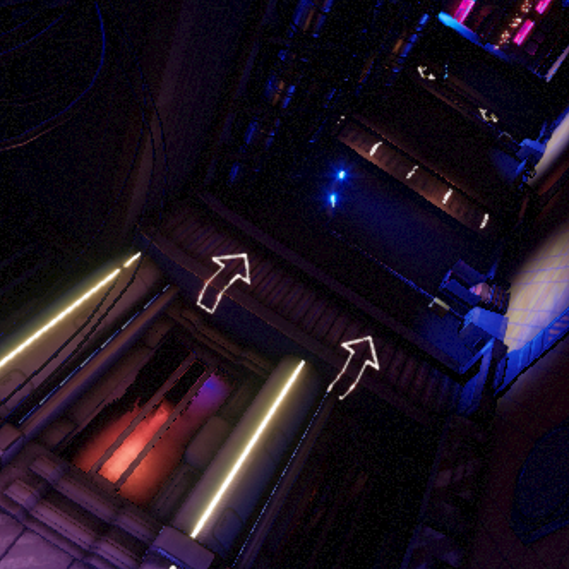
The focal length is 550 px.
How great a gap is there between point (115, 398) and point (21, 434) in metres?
2.26

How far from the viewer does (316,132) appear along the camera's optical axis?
50.7 feet

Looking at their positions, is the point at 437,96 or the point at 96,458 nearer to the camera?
the point at 96,458

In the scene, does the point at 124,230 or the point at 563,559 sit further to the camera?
the point at 124,230

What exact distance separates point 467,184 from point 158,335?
46.7ft

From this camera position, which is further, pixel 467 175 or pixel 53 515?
pixel 467 175

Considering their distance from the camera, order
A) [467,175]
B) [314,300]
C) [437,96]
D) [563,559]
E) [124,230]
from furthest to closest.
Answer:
[437,96], [467,175], [314,300], [124,230], [563,559]

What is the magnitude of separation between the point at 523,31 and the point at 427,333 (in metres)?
46.8

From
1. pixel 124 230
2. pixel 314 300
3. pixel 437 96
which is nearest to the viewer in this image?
pixel 124 230

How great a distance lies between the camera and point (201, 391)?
44.7 feet

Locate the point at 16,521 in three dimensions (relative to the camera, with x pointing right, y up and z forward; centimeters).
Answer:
(-442, -400, 1079)

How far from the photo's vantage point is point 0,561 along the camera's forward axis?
10.5m

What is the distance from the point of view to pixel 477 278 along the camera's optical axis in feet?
52.7

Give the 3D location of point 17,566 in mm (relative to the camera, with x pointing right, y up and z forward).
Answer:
(-4269, -4636, 10548)

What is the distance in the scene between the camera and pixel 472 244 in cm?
1916

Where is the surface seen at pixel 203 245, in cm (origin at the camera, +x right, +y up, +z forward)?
(-192, 104, 1450)

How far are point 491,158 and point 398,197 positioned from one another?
7846 millimetres

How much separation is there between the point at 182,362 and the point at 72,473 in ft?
11.0

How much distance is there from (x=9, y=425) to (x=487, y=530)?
28.0 feet

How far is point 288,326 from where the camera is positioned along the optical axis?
532 inches

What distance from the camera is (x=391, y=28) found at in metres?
20.5

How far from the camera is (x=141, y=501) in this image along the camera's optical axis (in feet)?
38.7

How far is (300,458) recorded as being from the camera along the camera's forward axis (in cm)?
1235
